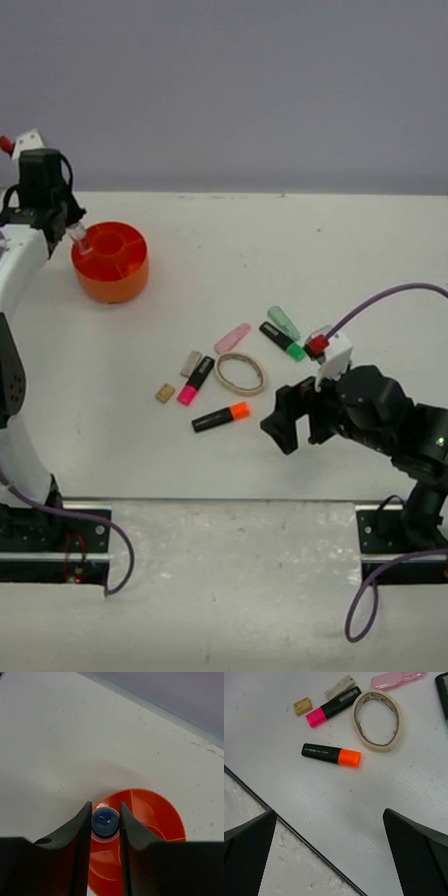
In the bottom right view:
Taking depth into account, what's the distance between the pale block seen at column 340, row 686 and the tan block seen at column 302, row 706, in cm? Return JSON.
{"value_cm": 7.7}
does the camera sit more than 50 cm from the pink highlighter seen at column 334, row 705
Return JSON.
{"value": false}
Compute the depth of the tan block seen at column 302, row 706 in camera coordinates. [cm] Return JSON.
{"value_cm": 34.1}
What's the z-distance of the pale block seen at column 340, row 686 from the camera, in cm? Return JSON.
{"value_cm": 32.5}
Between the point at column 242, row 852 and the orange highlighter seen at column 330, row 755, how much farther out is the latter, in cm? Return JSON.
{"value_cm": 21.6}
